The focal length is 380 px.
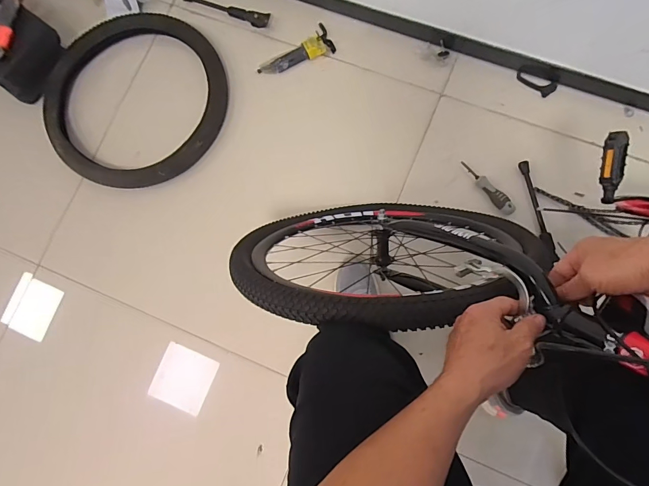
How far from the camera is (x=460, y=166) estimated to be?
0.918 m

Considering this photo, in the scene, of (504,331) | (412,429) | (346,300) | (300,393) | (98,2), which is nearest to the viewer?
(412,429)

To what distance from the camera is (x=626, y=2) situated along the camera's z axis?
716 millimetres

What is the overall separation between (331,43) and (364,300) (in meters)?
0.807

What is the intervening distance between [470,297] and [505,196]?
0.520 metres

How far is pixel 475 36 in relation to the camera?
90.9cm

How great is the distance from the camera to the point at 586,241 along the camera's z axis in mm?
403

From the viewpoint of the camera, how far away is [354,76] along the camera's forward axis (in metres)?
1.003

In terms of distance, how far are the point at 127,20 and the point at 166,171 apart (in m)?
0.441

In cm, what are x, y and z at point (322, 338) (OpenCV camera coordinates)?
(-0.1, 11.2, 43.4)

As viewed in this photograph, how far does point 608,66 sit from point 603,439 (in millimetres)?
811

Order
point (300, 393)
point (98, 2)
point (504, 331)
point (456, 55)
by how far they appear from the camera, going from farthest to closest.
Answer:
point (98, 2)
point (456, 55)
point (300, 393)
point (504, 331)

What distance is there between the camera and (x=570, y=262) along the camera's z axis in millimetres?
422

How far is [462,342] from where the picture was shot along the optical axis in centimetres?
37.3

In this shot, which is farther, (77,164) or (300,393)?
(77,164)

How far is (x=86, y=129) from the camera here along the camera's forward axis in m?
1.037

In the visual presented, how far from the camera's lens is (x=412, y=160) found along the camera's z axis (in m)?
0.960

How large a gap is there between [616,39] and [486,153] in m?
0.329

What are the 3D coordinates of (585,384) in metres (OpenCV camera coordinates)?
(0.308, 0.168, 0.417)

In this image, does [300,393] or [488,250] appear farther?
[488,250]

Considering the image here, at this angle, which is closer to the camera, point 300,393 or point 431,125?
point 300,393

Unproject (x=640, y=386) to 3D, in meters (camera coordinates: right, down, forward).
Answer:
(0.340, 0.155, 0.377)

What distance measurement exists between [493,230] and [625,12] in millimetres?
510
